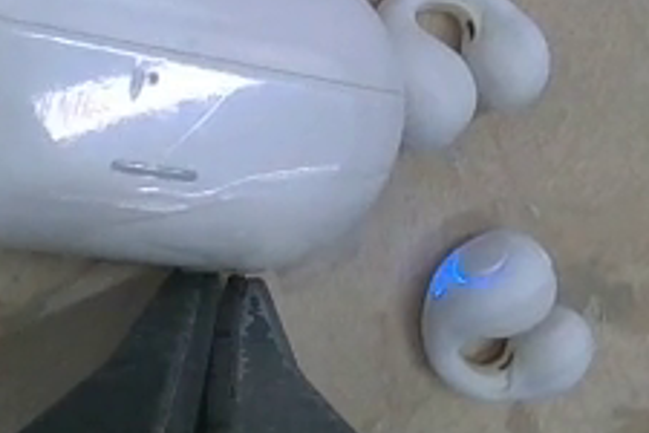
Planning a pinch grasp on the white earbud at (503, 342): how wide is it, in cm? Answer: 2.0 centimetres
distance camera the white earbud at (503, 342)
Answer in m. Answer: 0.170 metres
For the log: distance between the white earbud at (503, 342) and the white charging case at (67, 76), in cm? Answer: 8.5 centimetres
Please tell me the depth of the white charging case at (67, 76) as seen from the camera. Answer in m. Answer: 0.118 metres
